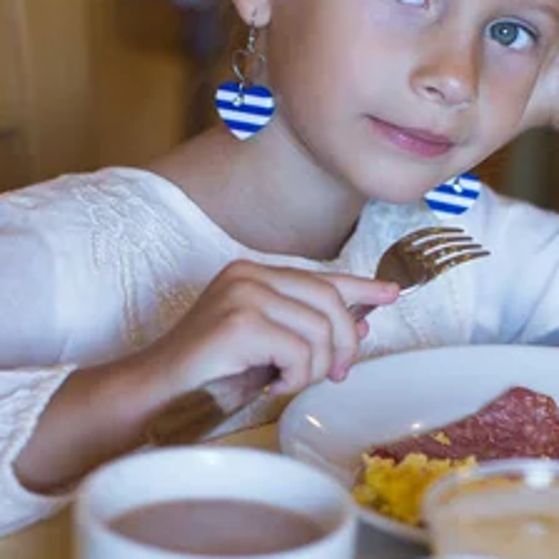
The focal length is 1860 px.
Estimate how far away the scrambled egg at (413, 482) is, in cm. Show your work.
Opposite edges: (364, 457), (473, 467)
Physical size: about 6.0 cm
Size in pixels = sqrt((473 - 364)^2 + (467 - 457)^2) = 109 px
Distance from the camera = focal length * physical size / size in pixels = 1860 * 6.0 / 109 = 102.4 cm
